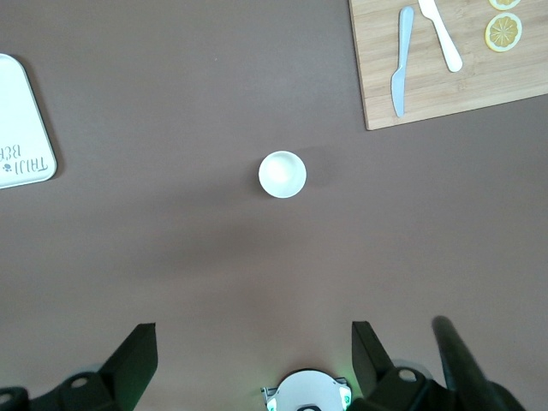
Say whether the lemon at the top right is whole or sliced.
The lemon has been sliced, with its cut face showing.
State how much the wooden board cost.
I can't tell how much the wooden board cost from the photo.
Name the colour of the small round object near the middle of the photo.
White
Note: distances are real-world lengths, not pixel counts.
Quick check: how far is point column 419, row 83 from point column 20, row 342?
About 954mm.
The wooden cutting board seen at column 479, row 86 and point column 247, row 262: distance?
About 534mm.
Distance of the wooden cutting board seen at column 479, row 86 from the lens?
About 579mm.
